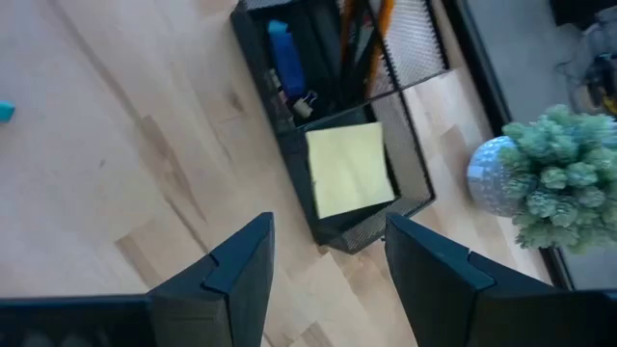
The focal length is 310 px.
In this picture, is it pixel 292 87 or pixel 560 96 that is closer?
pixel 292 87

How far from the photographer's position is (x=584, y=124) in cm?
27.7

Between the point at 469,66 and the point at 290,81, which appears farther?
the point at 469,66

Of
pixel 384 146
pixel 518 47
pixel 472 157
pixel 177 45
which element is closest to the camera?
pixel 177 45

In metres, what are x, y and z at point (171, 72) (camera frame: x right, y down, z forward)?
(-0.101, -0.074, 0.233)

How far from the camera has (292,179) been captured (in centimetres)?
27.5

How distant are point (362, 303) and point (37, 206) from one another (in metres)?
0.270

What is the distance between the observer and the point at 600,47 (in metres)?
2.145

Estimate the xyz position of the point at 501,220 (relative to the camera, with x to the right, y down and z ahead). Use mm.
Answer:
(254, 62, 406)

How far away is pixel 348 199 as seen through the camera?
0.975 ft

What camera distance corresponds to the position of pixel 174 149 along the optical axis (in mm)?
232

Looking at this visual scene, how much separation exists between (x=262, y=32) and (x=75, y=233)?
7.99 inches

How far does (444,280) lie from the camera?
71 mm

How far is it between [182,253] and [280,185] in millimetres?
93

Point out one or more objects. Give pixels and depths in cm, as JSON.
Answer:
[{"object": "organizer", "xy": [336, 125], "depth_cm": 29.1}]

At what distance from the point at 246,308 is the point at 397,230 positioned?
50 millimetres

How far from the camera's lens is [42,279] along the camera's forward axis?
19.6cm

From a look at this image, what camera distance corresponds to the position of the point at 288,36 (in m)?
0.266
